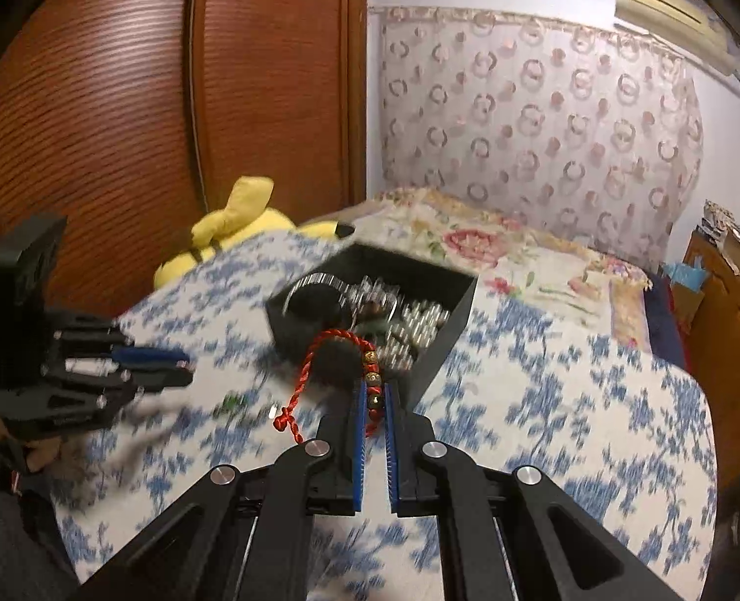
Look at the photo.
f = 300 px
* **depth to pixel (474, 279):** 10 inches
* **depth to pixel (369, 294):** 12 inches
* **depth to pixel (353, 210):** 49 inches
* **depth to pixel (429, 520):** 6 inches
